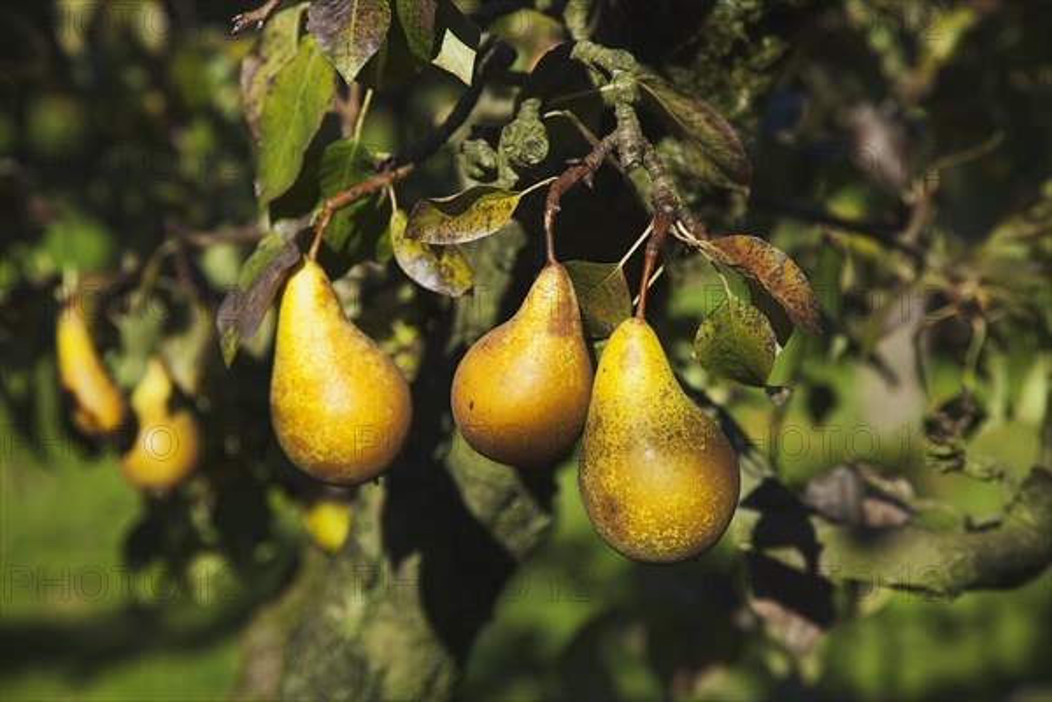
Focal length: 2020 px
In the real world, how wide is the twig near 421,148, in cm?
0.8

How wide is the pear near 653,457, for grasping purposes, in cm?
6.2

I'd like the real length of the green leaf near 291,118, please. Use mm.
80

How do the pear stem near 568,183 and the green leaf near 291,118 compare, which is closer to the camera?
pear stem

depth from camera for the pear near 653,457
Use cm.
82.5

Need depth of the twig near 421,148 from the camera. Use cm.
94.7

